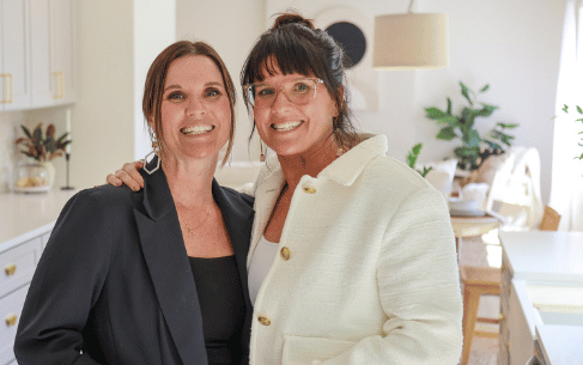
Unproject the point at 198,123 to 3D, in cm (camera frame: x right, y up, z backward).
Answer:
(-17, 11, -153)

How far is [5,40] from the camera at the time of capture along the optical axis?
13.0ft

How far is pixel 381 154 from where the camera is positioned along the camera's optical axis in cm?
150

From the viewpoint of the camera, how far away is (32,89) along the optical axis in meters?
4.28

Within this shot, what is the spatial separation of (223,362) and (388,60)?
4.09 m

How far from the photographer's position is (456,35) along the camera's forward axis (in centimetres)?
940

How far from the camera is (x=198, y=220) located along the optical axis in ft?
5.28

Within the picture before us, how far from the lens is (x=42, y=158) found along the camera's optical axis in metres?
4.69

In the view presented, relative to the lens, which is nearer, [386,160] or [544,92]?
[386,160]

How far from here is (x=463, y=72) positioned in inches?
369

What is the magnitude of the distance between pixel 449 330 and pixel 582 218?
19.9 feet

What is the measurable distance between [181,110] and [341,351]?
0.51 m

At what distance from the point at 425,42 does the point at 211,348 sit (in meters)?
4.10

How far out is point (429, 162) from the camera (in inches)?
362

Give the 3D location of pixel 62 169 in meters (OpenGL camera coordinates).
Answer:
(-1.35, 0.08, -4.98)

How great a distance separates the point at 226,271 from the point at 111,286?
22 centimetres

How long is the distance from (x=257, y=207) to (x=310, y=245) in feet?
0.79

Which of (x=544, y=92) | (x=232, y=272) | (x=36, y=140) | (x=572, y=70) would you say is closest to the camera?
(x=232, y=272)

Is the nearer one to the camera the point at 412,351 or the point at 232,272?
the point at 412,351

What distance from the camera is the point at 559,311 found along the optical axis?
2785 mm

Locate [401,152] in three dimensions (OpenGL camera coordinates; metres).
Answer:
(1.18, 0.32, -9.28)

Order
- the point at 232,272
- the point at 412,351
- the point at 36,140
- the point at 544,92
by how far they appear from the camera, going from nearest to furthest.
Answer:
the point at 412,351 → the point at 232,272 → the point at 36,140 → the point at 544,92

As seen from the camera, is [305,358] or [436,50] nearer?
[305,358]
